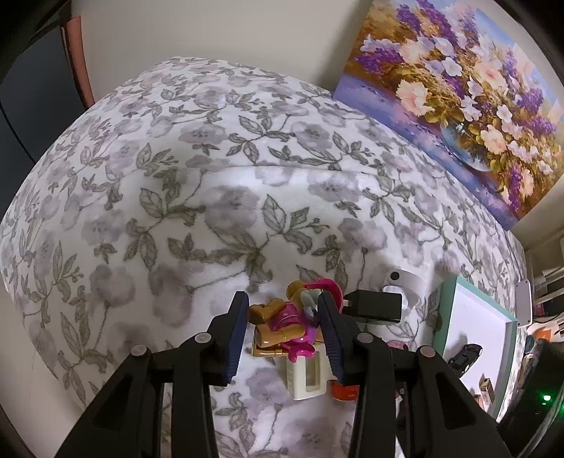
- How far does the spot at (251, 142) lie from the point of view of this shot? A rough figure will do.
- approx. 284 millimetres
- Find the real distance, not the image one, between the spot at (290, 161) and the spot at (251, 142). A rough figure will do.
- approx. 64 millimetres
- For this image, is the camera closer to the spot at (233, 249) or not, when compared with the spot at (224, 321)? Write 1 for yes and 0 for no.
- 0
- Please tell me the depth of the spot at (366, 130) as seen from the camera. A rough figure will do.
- approx. 348 millimetres
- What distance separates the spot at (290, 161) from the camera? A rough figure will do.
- approx. 281 millimetres
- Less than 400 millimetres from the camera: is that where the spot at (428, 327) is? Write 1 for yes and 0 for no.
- 1
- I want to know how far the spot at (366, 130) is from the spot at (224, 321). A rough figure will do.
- approx. 404 millimetres
